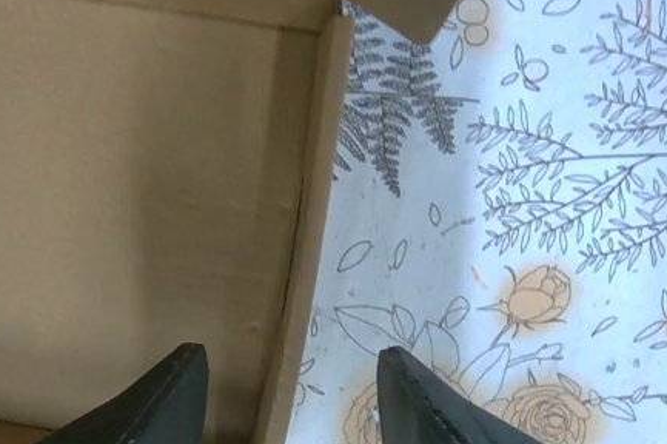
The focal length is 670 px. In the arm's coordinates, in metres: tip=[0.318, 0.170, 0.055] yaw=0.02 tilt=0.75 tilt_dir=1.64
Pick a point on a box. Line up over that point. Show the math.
Box: at (8, 94)
Spot straight below the gripper: (296, 337)
Gap right in the picture ≈ -0.084 m
Gap up in the picture ≈ 0.067 m
Picture right, in the arm's axes = (cos(yaw), sin(yaw)) = (cos(0.02), sin(0.02)) = (1.000, 0.020)
Picture up, in the arm's axes = (-sin(yaw), cos(yaw)) = (-0.020, 1.000)
Move = gap right · picture right + gap up · picture up = -0.084 · (1.000, 0.020) + 0.067 · (-0.020, 1.000) = (-0.085, 0.065) m
Goal = tip + move = (0.318, 0.170) + (-0.085, 0.065) = (0.233, 0.235) m
Distance to move = √((-0.085)² + 0.065²) = 0.107 m
Lined up to begin with (within 0.02 m)? 0.107 ≥ 0.02, so no
